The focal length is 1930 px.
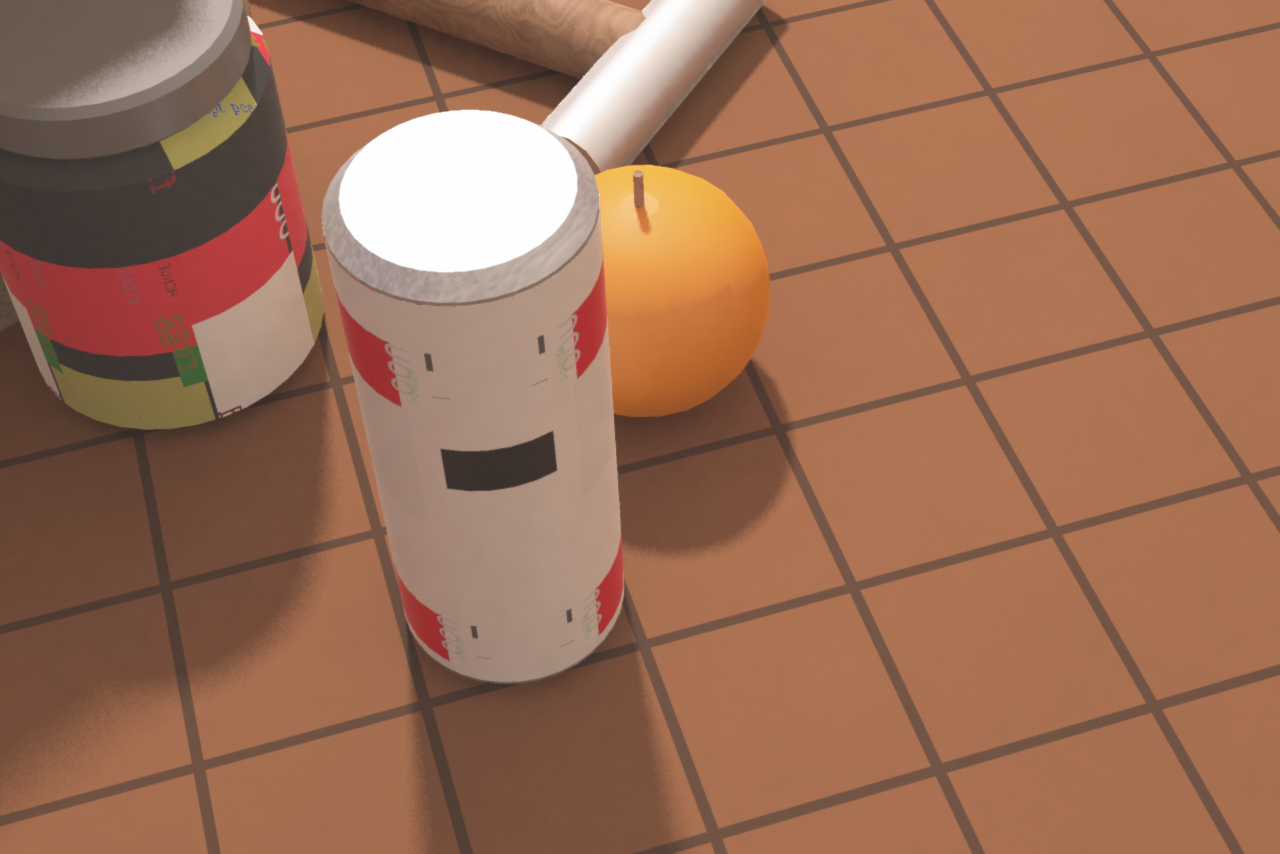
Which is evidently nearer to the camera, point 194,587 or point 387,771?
point 387,771

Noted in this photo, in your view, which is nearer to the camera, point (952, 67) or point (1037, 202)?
point (1037, 202)

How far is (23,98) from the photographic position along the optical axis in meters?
0.427

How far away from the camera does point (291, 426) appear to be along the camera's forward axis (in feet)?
1.662

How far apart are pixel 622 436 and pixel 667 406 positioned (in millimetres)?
24

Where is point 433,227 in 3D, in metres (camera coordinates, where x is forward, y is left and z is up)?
(0.359, 0.038, 0.037)

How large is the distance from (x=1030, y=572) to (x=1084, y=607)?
1.6 cm

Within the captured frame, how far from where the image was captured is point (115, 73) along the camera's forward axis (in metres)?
0.432

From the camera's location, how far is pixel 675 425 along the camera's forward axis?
0.503 metres

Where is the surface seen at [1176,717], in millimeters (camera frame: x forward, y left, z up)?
(441, -122, -66)

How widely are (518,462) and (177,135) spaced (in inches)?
4.78

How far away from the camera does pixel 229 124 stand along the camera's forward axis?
0.448 metres

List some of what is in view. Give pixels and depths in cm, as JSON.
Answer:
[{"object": "can", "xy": [484, 386], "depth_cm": 37.0}]

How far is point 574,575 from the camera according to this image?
426 mm

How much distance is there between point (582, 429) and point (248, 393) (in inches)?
5.48

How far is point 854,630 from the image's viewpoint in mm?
459

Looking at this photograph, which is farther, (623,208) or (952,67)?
(952,67)

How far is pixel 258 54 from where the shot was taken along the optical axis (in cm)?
46.3
